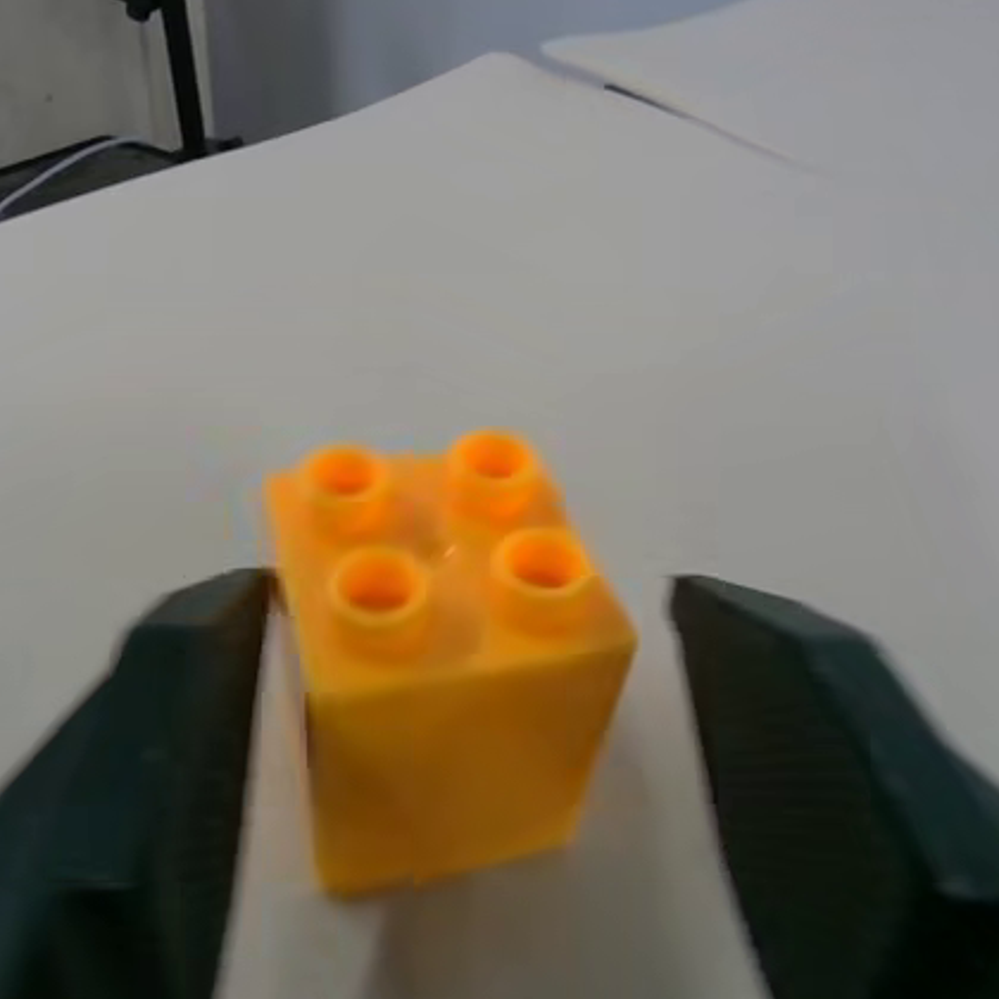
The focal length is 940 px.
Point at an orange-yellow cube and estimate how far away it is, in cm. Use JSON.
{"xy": [465, 636], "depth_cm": 8.6}
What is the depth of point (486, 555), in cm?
9.9
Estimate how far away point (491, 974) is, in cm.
9.7
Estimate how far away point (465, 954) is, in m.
0.099
